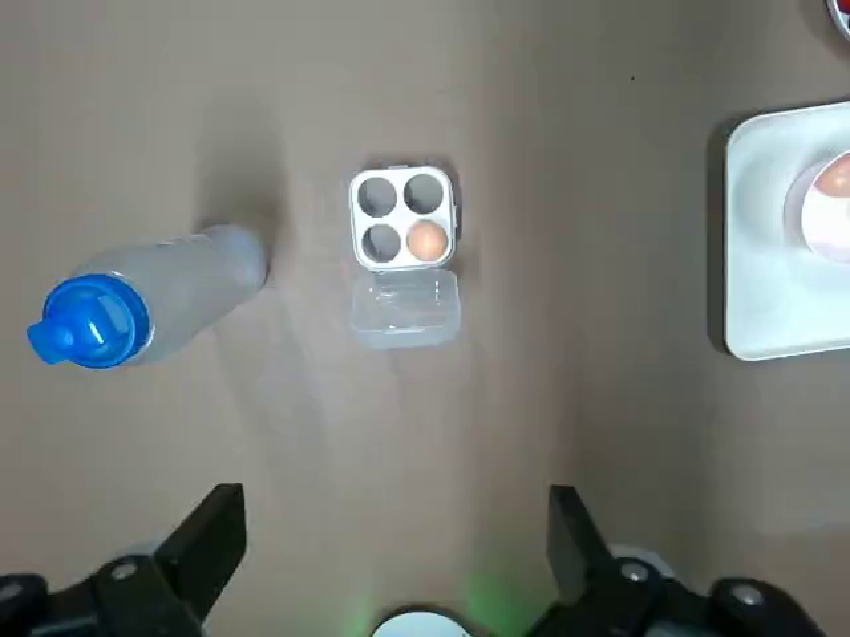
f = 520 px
Prompt: In the image from the wrist camera, what shift lines the gripper up on the brown egg seen at (426, 238)?
Response: 0.002 m right and 0.091 m up

Prompt: Please say if the bottle is on the left or right of the tool.
Response: left

Prompt: Before grasping the small egg box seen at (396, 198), should you move the gripper right? Reply YES or NO.
Response: NO

Prompt: In the direction the fingers point, how far is the brown egg seen at (426, 238) ahead of the jaws?
Response: 0.366 m

